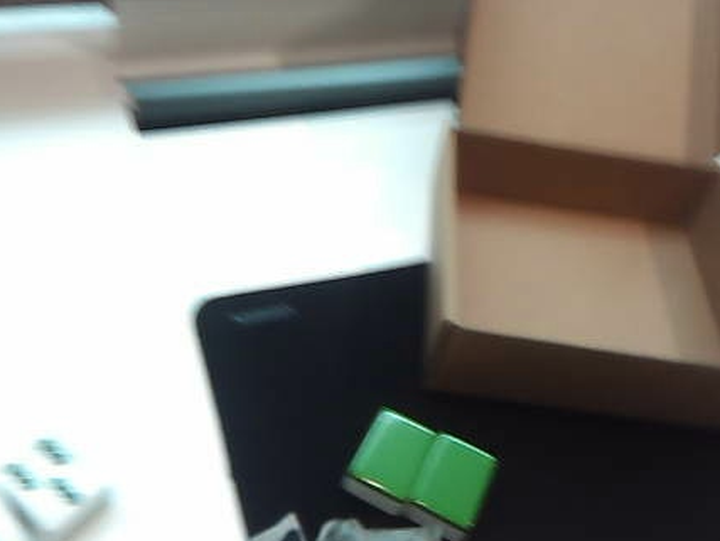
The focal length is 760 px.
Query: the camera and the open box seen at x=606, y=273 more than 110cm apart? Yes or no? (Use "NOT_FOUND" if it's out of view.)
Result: no
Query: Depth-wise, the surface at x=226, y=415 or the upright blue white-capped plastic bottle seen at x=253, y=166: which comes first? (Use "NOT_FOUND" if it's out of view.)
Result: NOT_FOUND
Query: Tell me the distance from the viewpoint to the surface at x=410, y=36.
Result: 69.4cm
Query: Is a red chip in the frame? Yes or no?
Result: no
